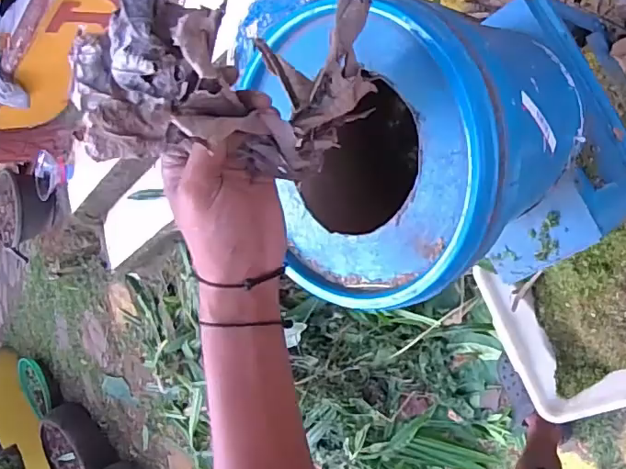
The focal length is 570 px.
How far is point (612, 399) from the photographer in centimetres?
109.1

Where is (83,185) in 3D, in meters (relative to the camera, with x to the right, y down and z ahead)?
(-0.966, -0.218, 2.200)

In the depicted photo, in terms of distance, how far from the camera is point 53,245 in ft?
8.362

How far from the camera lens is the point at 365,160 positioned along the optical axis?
0.765 meters

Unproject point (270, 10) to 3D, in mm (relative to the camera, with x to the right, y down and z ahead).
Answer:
(-111, -442, 1071)

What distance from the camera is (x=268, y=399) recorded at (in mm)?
382

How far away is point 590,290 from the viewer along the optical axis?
3.510 feet

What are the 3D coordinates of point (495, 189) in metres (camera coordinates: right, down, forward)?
(0.150, -0.039, 0.454)

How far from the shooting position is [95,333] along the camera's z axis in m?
2.949

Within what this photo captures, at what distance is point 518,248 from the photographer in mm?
753

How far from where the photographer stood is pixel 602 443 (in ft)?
3.981

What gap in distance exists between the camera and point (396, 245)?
1.756 ft
